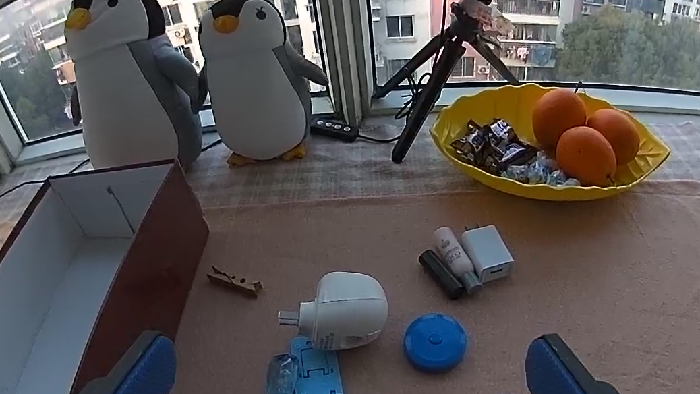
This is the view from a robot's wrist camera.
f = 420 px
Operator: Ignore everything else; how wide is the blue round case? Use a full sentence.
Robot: Side to side, the width of the blue round case is about 5.0 centimeters.
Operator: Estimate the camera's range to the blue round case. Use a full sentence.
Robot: Relative to the camera, the blue round case sits at a depth of 31.1 centimeters.
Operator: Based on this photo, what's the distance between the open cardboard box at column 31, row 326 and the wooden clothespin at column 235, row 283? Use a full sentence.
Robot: The actual distance between the open cardboard box and the wooden clothespin is close to 24.7 centimeters.
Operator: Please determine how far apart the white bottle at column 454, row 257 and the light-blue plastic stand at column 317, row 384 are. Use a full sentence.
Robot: Going straight from the white bottle to the light-blue plastic stand covers 16.2 centimeters.
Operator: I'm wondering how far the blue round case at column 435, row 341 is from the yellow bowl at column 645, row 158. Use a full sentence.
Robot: Going straight from the yellow bowl to the blue round case covers 36.4 centimeters.
